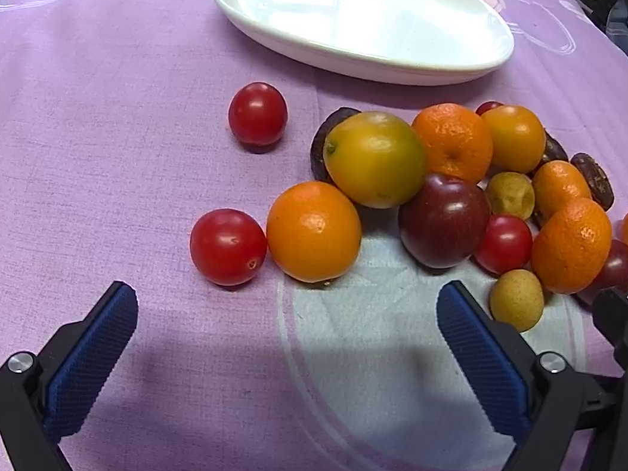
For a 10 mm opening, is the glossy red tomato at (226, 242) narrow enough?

no

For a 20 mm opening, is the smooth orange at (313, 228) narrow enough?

no

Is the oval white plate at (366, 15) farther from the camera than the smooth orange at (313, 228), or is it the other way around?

the oval white plate

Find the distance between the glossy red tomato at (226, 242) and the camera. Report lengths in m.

about 0.131 m

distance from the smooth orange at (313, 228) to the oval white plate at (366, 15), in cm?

about 23.9 cm

